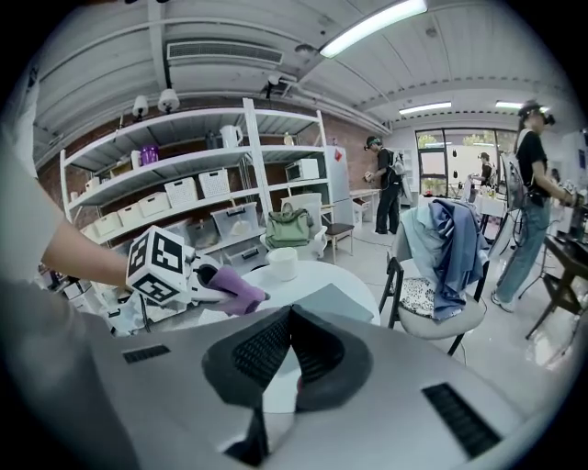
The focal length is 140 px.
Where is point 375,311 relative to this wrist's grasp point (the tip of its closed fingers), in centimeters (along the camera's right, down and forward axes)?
(19.7, 11.7, 16.7)

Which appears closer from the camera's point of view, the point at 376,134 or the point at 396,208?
the point at 396,208

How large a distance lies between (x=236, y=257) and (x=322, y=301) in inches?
44.29

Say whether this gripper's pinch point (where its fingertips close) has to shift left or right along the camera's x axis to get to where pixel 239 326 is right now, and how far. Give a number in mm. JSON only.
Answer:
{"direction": "left", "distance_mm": 27}

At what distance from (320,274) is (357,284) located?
0.129 metres

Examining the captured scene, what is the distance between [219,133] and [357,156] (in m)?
3.167

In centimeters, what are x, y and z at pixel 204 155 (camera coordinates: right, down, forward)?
(-77.7, -72.6, 98.3)

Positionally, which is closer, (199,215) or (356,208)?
(199,215)

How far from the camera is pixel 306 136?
7.108 ft

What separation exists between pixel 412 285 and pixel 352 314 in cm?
49.9

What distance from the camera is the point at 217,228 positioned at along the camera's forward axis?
118.6 centimetres

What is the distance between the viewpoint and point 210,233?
119.7 cm

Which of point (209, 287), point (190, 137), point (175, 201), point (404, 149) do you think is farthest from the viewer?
point (404, 149)

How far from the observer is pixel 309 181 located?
65.02 inches

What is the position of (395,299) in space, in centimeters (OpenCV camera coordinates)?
(41.0, 24.6, 45.9)

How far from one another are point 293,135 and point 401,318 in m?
2.570

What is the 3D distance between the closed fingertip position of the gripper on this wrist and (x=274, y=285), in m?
0.364

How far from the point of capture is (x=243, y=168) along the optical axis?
5.621 feet

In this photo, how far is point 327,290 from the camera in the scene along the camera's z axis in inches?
14.20

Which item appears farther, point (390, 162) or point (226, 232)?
point (390, 162)

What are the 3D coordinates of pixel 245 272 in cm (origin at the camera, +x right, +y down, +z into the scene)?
(-47.8, 33.6, 133.1)

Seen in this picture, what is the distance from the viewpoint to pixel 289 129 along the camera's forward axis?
175.8cm

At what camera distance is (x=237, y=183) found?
5.719 ft

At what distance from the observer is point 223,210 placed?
1118mm

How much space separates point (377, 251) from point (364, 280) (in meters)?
0.677

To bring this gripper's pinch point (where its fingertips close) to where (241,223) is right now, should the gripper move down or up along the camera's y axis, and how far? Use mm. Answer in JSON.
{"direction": "up", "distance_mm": 200}

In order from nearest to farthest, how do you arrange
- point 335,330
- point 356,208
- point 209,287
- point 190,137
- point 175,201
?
point 335,330, point 209,287, point 175,201, point 190,137, point 356,208
